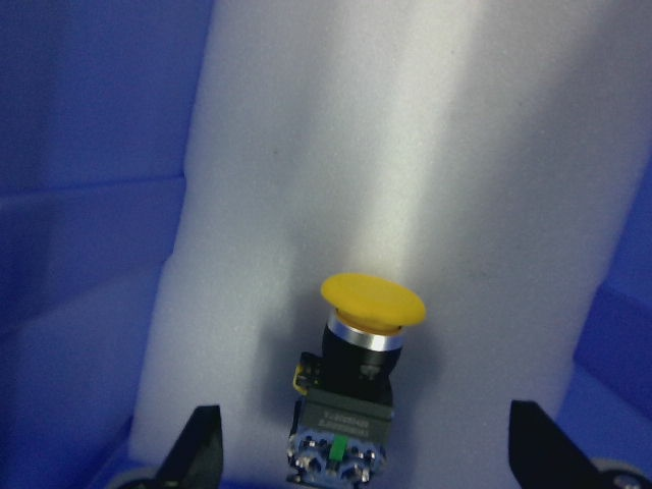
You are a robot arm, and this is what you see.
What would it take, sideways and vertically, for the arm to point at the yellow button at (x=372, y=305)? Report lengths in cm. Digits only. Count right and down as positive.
[+0.4, -3.5]

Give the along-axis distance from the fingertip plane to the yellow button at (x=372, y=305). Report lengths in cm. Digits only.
1.8

